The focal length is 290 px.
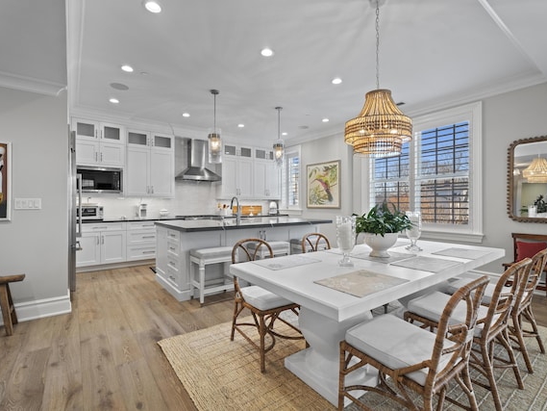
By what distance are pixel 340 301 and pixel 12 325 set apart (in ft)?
9.97

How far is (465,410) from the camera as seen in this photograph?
5.02ft

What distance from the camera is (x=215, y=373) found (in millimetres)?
1966

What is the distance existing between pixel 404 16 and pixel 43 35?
2767mm

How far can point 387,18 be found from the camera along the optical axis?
2530mm

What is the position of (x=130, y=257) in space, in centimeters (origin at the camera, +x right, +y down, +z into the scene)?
(-251, 91, 515)

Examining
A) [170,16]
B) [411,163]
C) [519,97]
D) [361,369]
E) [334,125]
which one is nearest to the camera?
[361,369]

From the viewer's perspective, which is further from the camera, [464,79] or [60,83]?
[464,79]

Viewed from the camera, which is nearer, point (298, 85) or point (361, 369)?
point (361, 369)

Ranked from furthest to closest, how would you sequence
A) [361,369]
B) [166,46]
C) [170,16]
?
[166,46], [170,16], [361,369]

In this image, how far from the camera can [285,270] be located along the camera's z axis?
71.4 inches

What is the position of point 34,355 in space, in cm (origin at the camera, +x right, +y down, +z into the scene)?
(-181, 113, 223)

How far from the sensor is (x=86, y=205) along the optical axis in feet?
16.4

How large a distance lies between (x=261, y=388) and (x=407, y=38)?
10.6 feet

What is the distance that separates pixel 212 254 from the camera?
3.28 m

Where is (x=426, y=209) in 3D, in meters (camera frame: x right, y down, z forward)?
(2.46, 0.06, 4.71)

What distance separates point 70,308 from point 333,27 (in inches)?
151

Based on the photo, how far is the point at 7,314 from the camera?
2.55 meters

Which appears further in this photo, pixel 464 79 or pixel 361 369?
pixel 464 79

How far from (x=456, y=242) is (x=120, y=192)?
5.60 meters

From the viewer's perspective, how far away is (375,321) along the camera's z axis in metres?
1.58

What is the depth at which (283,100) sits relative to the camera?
180 inches

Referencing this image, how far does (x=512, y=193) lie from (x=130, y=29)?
4.71 m
